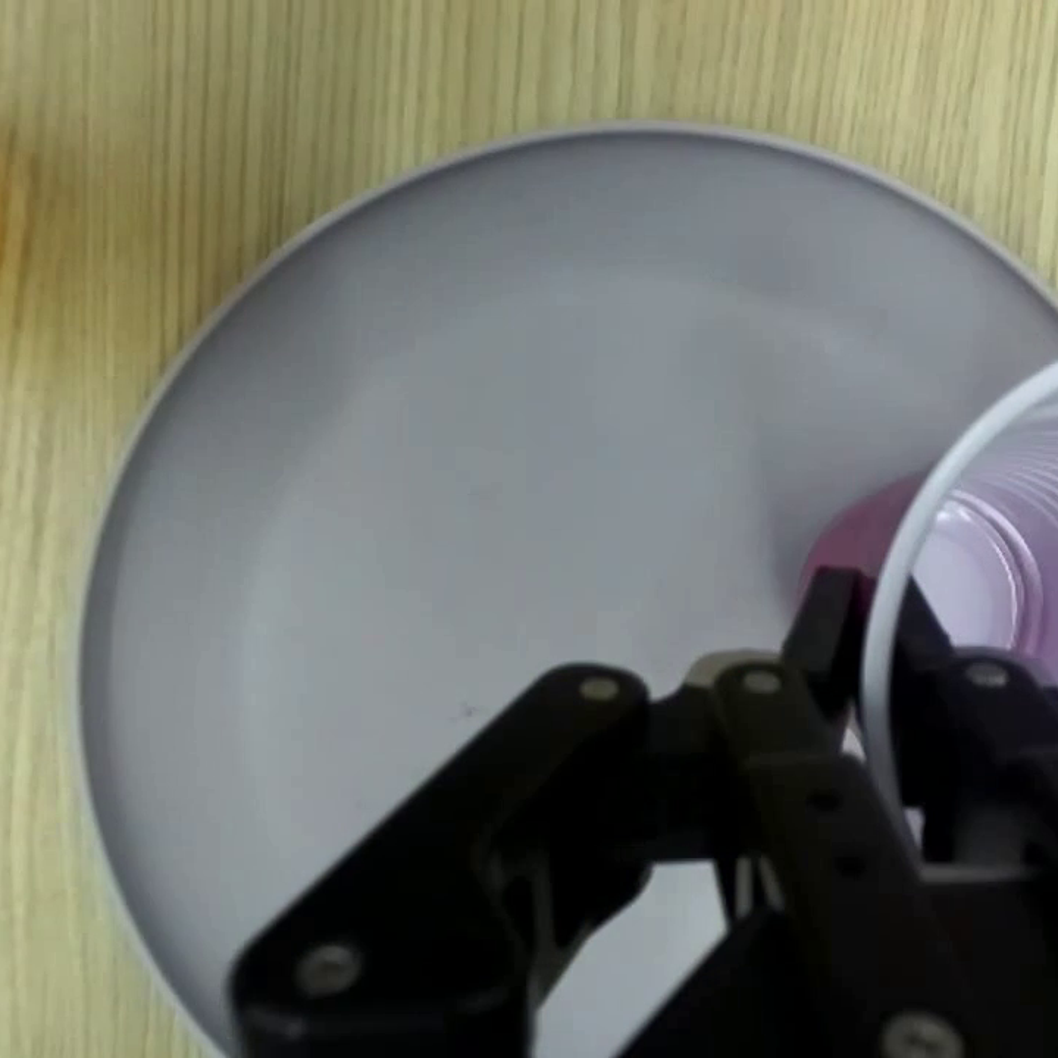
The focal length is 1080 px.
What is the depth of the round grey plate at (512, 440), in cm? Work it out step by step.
Real span: about 23.9 cm
Edges: (84, 776), (889, 180)
Span in pixels = sqrt((889 - 84)^2 + (776 - 180)^2) = 1002 px
Distance = focal length * real span / span in pixels = 1080 * 23.9 / 1002 = 25.8 cm
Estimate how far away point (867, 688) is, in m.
0.127
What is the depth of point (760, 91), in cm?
25.4
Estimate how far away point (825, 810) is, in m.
0.097
